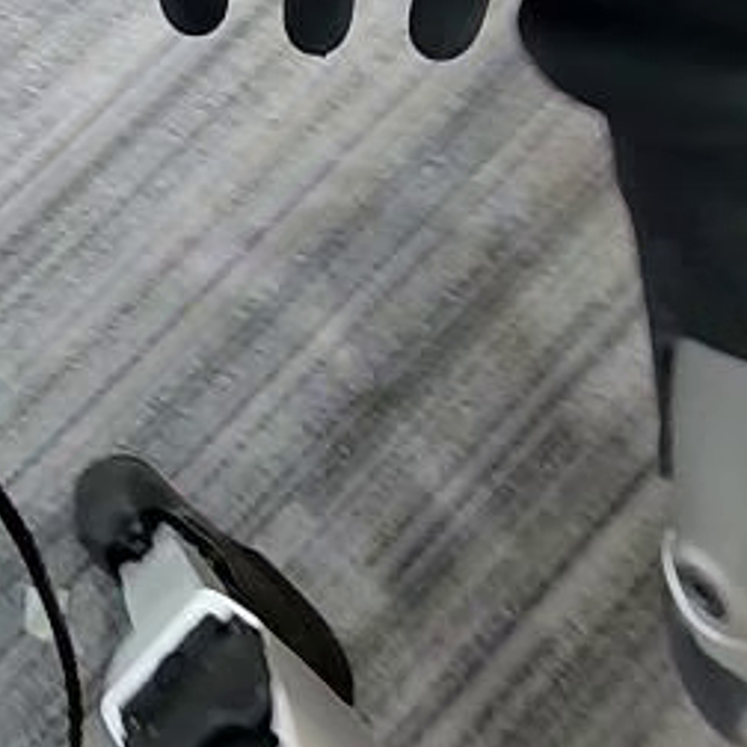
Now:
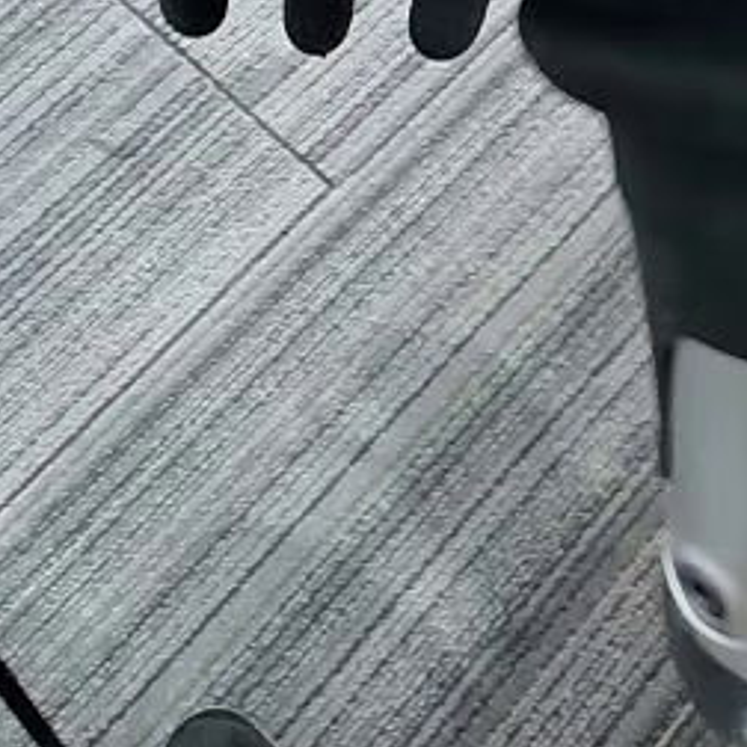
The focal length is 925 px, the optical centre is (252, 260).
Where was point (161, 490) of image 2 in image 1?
[70, 270]
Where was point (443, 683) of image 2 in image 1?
[318, 434]
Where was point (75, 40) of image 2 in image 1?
out of view
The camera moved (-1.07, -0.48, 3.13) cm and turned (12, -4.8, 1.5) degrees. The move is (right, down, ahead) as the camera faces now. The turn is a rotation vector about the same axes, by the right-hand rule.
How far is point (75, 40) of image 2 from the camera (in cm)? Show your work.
Match in image 1: out of view, so can't triangulate
Estimated depth ≈ 58.8 cm
